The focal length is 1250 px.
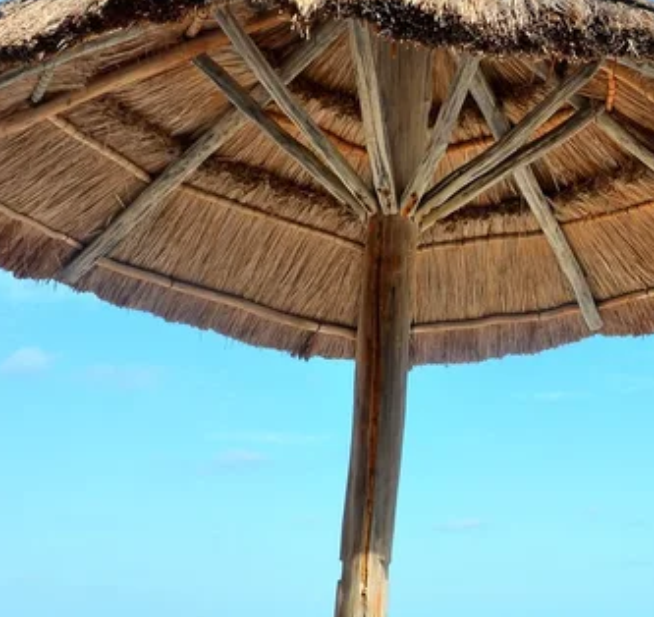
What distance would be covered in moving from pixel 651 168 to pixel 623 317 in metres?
1.03

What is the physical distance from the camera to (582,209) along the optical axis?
5463 mm

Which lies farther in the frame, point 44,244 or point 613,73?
point 44,244

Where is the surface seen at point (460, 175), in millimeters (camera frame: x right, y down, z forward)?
(455, -450, 4264)

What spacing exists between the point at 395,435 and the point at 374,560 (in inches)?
17.1

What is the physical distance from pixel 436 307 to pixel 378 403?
1947 mm

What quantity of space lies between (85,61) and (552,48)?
162 cm

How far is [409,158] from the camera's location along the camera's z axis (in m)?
4.44

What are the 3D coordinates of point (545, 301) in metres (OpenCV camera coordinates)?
(1.03, -0.03, 5.89)

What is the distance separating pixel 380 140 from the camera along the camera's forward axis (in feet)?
13.4

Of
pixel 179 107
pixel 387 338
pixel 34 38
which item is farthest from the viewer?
pixel 179 107

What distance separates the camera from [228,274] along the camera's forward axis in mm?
5810

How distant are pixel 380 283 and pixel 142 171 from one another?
140 centimetres

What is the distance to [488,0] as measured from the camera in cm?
347

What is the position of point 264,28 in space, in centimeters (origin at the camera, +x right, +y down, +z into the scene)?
(-22, -97, 443)

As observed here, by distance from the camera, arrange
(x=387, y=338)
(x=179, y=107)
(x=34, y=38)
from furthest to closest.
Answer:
(x=179, y=107)
(x=387, y=338)
(x=34, y=38)

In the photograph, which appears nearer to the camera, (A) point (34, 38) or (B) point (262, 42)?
(A) point (34, 38)

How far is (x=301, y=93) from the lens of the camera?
5152mm

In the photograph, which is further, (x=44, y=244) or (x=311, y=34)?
(x=44, y=244)

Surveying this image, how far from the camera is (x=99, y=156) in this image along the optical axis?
5151mm

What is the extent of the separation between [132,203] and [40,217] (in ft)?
1.25

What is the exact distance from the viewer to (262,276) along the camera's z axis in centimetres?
586

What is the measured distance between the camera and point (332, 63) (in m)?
5.10
